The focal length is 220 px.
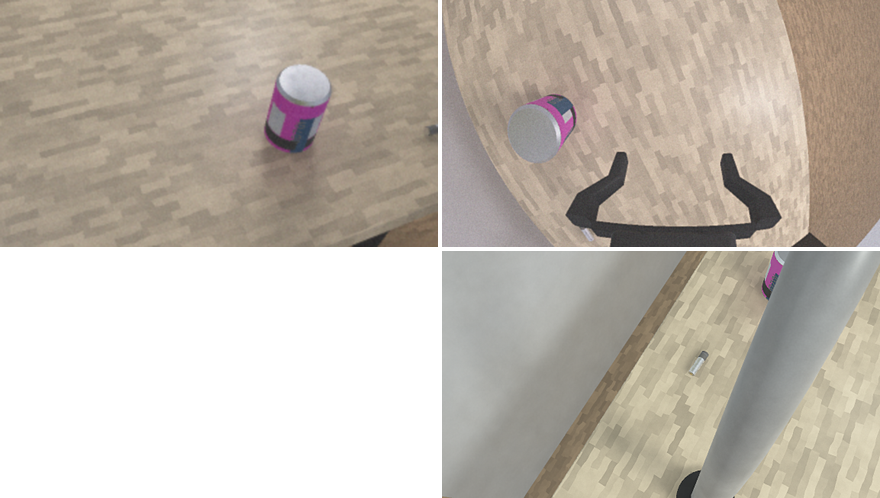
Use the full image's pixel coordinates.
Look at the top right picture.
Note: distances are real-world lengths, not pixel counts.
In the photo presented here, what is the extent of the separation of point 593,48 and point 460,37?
279mm

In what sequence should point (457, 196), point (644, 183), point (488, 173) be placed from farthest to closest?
point (488, 173) > point (457, 196) > point (644, 183)

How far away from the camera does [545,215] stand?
0.368 metres

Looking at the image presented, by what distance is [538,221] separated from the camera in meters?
0.369

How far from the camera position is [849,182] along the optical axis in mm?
1736

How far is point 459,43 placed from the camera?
257 mm

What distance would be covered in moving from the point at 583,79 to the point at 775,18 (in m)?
0.385

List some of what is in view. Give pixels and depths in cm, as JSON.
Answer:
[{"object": "battery", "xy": [587, 234], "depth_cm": 37.9}, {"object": "can", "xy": [542, 127], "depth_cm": 22.5}]

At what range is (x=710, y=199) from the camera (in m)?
0.427

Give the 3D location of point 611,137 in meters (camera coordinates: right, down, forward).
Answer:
(-0.082, 0.023, 0.356)

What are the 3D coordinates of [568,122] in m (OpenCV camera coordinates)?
(-0.127, -0.001, 0.280)

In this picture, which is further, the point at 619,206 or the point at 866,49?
the point at 866,49

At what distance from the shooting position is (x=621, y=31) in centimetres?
31.7

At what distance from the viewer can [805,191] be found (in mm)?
498

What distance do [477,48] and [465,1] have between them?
0.106 metres

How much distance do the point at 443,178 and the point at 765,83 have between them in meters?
0.902

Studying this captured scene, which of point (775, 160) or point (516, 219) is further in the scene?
point (516, 219)

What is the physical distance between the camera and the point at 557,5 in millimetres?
285
